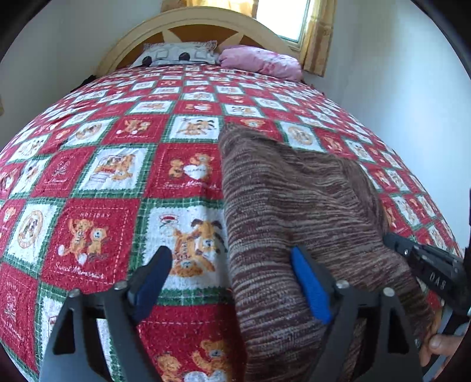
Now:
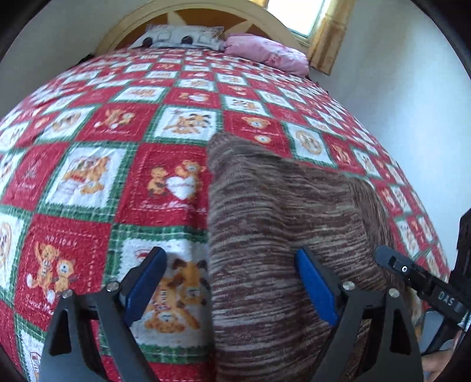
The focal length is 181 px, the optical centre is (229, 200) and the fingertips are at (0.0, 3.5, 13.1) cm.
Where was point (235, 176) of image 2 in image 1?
[242, 149]
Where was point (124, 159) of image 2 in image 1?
[147, 155]
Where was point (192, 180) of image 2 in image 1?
[203, 166]
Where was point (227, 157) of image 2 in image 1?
[235, 139]
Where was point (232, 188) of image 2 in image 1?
[239, 157]
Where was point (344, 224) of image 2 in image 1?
[336, 191]
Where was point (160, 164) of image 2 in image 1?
[177, 157]
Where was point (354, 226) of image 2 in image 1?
[345, 192]
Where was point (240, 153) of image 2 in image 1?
[245, 136]
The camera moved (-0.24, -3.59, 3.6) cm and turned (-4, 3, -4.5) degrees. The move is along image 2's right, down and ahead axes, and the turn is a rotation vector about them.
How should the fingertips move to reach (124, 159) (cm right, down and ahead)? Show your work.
Same point in image 1: (147, 155)
Lens distortion: significant, but it mostly cancels in the depth
Without the rotation = (147, 155) rotated by (4, -3, 4.5) degrees = (138, 133)
Disparity in y = 133 - 159 = -26 px
Pixels from centre = 133 - 200 = -67 px
Depth = (focal length × move down - pixels from centre × move ahead) / disparity = (181 × (-3.59) - (-67) × 3.6) / (-26) = (-649.79 - (-241.2)) / (-26) = -408.59 / (-26) = 15.7 cm
Right of the camera ≈ -10.5 cm
Down from the camera ≈ -4.1 cm
From the fingertips = (right, down, depth) - fingertips = (-10.5, -4.1, 15.7) - (0.0, 3.5, 13.1) = (-10.5, -7.6, 2.6) cm
Between the fingers? no
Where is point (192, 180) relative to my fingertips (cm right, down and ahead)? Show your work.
Same point in image 1: (203, 166)
Lens distortion: small
Without the rotation = (203, 166) rotated by (4, -3, 4.5) degrees = (196, 150)
Disparity in y = 150 - 180 = -30 px
Pixels from centre = 150 - 200 = -50 px
Depth = (focal length × move down - pixels from centre × move ahead) / disparity = (181 × (-3.59) - (-50) × 3.6) / (-30) = (-649.79 - (-180)) / (-30) = -469.79 / (-30) = 15.7 cm
Right of the camera = (x - centre x) × depth / focal length = (192 - 229) × 15.7 / 181 = -3.2 cm
Down from the camera = (y - centre y) × depth / focal length = (180 - 200) × 15.7 / 181 = -1.7 cm
From the fingertips = (right, down, depth) - fingertips = (-3.2, -1.7, 15.7) - (0.0, 3.5, 13.1) = (-3.2, -5.2, 2.6) cm
Between the fingers? no
